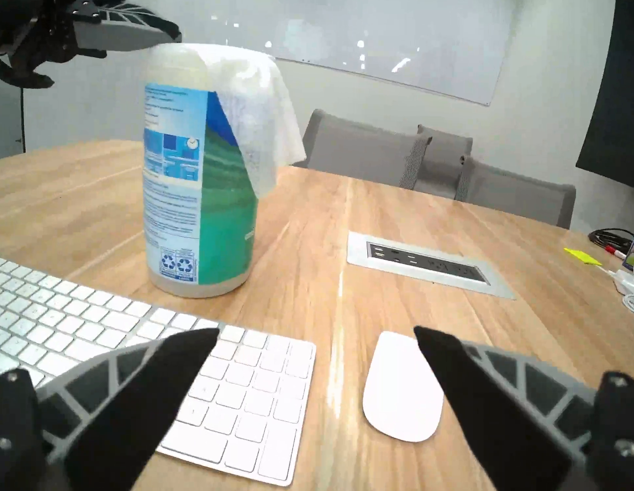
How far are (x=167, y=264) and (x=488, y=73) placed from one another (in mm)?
2780

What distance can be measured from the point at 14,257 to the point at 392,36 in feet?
8.798

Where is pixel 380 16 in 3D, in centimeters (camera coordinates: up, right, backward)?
(171.6, 47.7, -221.6)

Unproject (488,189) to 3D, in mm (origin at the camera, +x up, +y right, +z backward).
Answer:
(190, 571, -1028)

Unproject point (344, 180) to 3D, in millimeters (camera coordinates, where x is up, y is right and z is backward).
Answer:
(193, 82, -929)

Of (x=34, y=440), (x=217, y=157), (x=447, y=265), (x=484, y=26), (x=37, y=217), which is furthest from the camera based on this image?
(x=484, y=26)

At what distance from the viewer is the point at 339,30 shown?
2292mm

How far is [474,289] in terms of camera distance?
429 millimetres

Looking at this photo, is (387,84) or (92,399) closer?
(92,399)

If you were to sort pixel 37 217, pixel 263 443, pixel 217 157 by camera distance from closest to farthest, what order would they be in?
pixel 263 443 → pixel 217 157 → pixel 37 217

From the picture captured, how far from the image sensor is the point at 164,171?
247 millimetres

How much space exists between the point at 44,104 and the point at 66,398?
2241mm

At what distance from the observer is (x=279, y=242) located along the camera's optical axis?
1.483 ft

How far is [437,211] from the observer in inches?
32.16

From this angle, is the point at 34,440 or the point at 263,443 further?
the point at 263,443

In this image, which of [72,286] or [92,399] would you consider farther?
[72,286]

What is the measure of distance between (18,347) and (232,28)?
286.6 centimetres

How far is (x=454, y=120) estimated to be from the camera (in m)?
2.418

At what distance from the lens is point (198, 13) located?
7.715ft

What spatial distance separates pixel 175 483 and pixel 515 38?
2931 mm

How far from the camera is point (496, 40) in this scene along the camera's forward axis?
7.061ft

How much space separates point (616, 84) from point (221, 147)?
4.660ft

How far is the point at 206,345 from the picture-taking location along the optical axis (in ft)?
0.339
